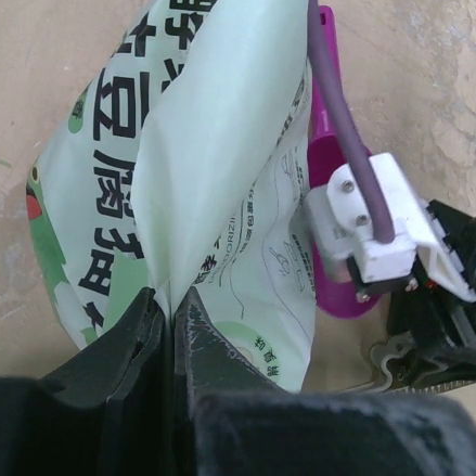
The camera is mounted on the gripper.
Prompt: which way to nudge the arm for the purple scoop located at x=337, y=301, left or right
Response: right

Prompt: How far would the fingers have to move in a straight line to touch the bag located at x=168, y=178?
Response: 4.2 centimeters

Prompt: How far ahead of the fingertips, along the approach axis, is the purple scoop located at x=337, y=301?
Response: 9.1 centimeters

